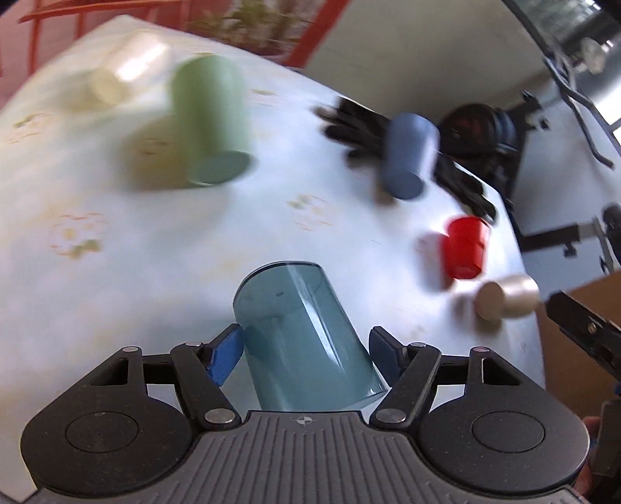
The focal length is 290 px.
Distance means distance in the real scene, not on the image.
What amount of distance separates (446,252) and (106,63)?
41.9cm

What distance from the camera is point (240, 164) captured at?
0.21m

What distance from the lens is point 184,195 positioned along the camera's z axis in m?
0.20

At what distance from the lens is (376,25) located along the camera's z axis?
87.0 centimetres

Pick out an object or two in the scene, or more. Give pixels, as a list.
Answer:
- clear teal cup (299, 341)

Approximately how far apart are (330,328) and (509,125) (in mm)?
1230

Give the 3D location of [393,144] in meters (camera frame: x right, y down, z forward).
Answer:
(0.106, -0.141, 0.315)

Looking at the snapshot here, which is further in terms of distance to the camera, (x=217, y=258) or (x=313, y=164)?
(x=313, y=164)

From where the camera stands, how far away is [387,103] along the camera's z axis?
4.098ft

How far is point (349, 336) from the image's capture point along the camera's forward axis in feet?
0.44

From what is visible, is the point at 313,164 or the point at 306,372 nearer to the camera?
the point at 306,372

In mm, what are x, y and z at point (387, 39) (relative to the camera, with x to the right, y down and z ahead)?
(352, -954, 930)

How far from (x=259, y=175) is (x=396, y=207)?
0.17 m

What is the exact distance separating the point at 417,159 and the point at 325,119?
12.4cm

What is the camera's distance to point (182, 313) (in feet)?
0.57

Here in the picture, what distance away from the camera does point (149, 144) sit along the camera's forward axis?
204mm

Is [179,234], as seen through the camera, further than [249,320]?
Yes

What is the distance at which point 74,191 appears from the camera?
15.9 centimetres
